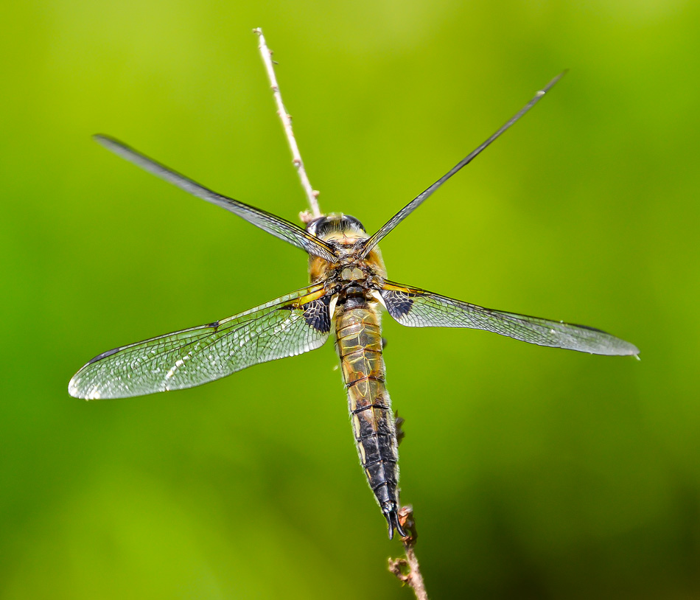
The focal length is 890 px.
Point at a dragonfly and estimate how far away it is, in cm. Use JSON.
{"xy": [325, 316], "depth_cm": 10.8}
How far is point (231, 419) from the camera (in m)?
0.15
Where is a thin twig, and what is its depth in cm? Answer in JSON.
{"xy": [288, 129], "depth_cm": 11.6}
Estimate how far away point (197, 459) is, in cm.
15.0
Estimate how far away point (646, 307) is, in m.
0.16
